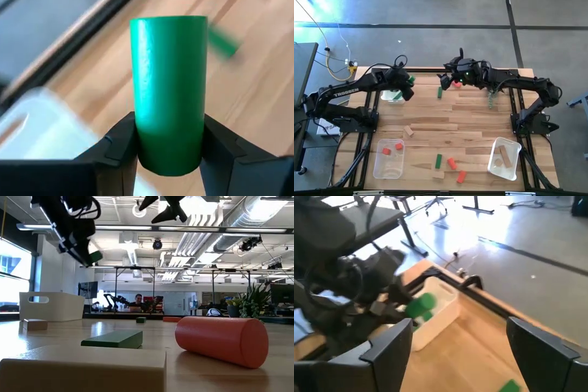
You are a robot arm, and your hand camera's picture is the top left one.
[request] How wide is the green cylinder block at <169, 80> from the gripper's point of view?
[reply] around 0.029 m
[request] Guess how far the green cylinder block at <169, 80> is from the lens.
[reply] around 0.073 m
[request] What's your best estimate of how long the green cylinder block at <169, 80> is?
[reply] around 0.062 m
